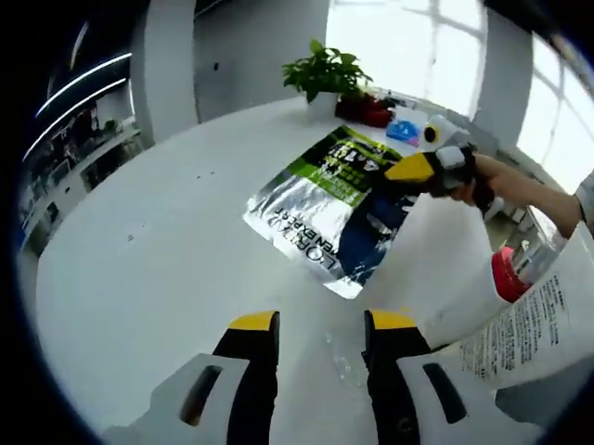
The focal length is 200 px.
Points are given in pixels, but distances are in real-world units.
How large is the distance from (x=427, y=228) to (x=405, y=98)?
196.6cm

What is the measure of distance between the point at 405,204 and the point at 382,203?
0.070 feet

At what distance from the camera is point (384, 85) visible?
5.071 ft

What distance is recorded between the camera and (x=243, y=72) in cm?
182.2

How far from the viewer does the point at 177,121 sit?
175.2 centimetres

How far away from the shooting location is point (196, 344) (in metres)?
0.145

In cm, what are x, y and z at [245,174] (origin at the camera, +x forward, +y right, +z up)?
(37.4, -14.5, 11.0)

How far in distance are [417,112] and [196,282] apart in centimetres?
80.3

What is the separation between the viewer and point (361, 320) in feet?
0.600

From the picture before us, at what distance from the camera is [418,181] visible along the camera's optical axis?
156 millimetres

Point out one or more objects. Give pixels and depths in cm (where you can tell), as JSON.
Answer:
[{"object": "foil sachet", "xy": [325, 209], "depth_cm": 14.5}, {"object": "red cap", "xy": [504, 275]}, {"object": "potted plant", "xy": [327, 72], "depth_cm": 61.8}, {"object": "white table", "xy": [139, 278]}]

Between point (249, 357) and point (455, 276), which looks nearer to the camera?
point (249, 357)

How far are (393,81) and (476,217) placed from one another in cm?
192.9

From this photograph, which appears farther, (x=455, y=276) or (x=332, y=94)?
(x=332, y=94)

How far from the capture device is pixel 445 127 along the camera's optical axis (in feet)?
0.641

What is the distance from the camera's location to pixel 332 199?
0.487 feet

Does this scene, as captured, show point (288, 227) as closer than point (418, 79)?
Yes

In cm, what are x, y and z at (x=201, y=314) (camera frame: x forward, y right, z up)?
(17.0, -12.2, -9.2)
